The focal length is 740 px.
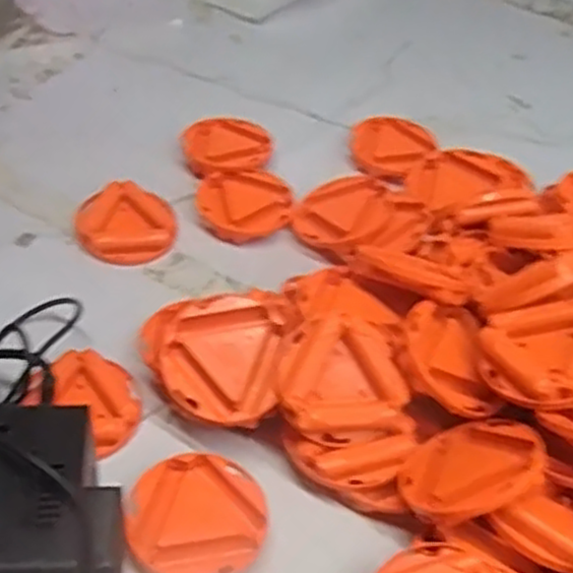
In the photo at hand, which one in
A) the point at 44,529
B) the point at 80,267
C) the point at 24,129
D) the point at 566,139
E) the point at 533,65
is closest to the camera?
the point at 44,529

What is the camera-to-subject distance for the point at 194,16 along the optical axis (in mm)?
686

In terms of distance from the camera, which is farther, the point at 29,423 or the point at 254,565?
the point at 254,565

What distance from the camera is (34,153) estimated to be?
0.520 m

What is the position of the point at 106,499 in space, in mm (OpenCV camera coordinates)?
(-76, 90, 301)

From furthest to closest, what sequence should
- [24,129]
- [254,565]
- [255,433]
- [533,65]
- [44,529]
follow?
[533,65]
[24,129]
[255,433]
[254,565]
[44,529]

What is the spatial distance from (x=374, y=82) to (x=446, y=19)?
5.14 inches

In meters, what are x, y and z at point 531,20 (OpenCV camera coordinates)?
(0.238, -0.258, 0.757)

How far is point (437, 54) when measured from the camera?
68.3cm

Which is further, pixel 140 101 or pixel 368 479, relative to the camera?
pixel 140 101

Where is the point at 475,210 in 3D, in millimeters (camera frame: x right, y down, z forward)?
(112, -44, 449)

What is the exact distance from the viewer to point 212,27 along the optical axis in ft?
2.232

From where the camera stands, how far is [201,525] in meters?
0.331

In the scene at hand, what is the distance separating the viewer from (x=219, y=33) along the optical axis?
67.7 centimetres

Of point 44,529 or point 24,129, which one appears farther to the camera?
point 24,129

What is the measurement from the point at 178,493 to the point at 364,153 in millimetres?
308

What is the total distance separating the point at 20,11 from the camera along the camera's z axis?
652 mm

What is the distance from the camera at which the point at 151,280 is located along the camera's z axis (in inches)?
17.77

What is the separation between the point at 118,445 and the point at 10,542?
0.365 ft

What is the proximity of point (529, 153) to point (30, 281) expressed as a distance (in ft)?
1.298

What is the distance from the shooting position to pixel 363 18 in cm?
71.1

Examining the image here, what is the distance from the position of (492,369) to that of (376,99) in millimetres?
344

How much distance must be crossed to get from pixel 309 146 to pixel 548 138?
8.11 inches
